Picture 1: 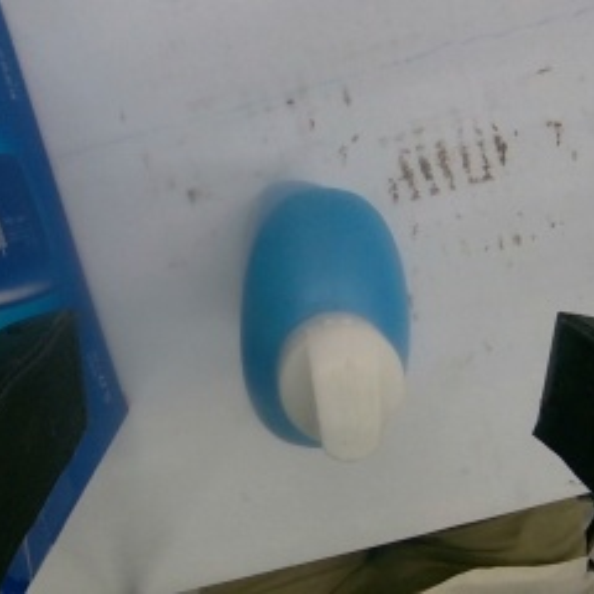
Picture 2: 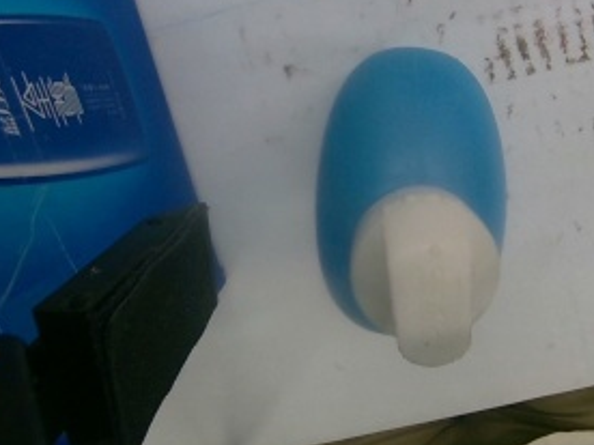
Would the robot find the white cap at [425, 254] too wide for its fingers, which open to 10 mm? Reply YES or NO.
YES
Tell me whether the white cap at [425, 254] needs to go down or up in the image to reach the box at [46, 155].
up
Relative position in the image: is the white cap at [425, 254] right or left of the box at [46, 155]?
right
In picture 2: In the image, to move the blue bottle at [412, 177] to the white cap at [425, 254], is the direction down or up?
down
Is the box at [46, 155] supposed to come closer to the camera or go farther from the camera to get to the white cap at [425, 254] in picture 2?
closer
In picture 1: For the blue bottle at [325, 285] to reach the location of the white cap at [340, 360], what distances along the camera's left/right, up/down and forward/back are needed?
right 1 mm, down 19 mm, back 23 mm
